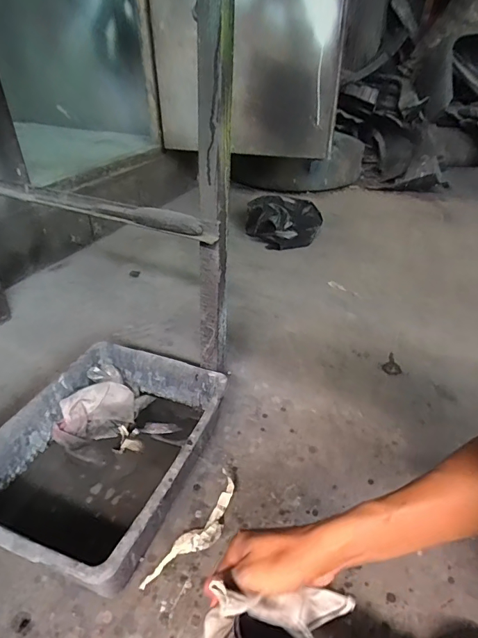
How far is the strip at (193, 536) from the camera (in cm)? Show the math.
Edge pixels: (231, 465), (143, 590)
True span ≈ 24.0 cm
Span in the image = √((231 - 143)² + (590 - 465)²) = 153 px
Focal length ≈ 410 px
Depth = focal length × true span / span in the image = 410 × 24.0 / 153 = 64.3 cm
